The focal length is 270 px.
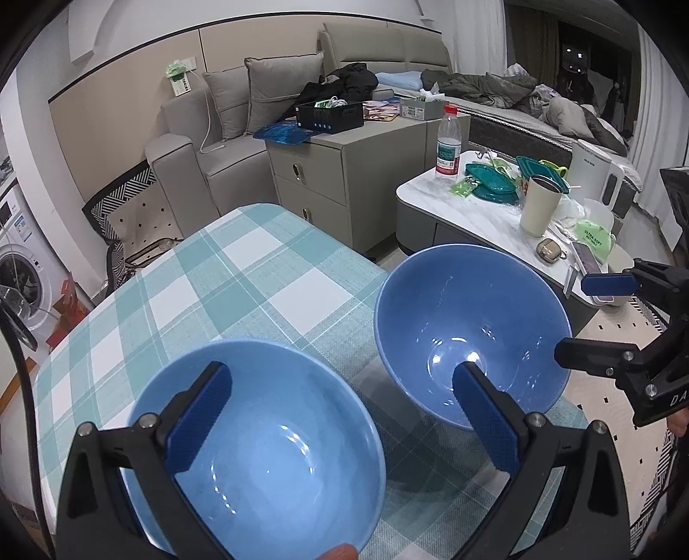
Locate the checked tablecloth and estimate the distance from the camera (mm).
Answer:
(224, 280), 334 mm

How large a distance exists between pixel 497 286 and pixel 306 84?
1402mm

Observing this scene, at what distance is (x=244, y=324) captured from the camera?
284 millimetres

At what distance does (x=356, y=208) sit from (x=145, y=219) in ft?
4.781

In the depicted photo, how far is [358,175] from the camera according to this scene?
0.605 m

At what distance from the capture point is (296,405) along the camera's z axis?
0.171 metres

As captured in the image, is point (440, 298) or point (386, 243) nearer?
point (440, 298)

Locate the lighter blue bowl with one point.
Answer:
(267, 452)

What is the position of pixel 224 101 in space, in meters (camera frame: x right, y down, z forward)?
(-0.621, -0.974, 1.032)

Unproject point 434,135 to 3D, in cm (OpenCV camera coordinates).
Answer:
(29.9, -48.9, 72.1)

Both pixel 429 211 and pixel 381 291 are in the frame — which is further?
pixel 429 211

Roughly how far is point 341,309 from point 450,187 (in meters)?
0.512

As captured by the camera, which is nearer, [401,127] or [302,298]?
[302,298]

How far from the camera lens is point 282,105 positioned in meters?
1.076

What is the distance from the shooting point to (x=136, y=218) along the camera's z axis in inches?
49.45

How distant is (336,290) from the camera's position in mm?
305

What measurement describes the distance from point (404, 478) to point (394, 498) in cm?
1.9

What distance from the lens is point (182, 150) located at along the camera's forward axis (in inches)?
28.33

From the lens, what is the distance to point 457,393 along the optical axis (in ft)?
0.321
